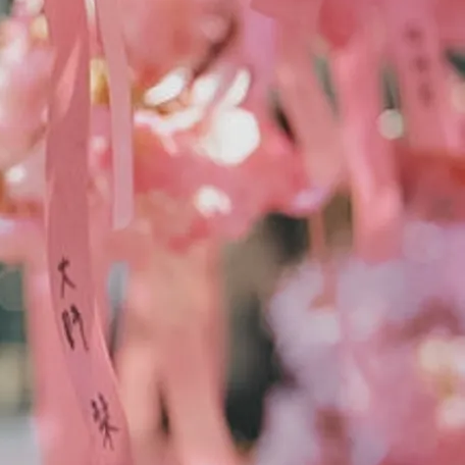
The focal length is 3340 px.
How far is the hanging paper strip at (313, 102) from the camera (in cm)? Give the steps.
Opposite edges: (280, 28), (332, 193)
Actual size ≈ 4.3 cm
Apparent size = √((332 − 280)² + (193 − 28)²) = 173 px
Depth = focal length × actual size / apparent size = 3340 × 4.3 / 173 = 83.0 cm
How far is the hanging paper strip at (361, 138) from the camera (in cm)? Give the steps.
Opposite edges: (355, 34), (383, 243)
Actual size ≈ 5.5 cm
Apparent size = √((383 − 355)² + (243 − 34)²) = 211 px
Depth = focal length × actual size / apparent size = 3340 × 5.5 / 211 = 87.1 cm
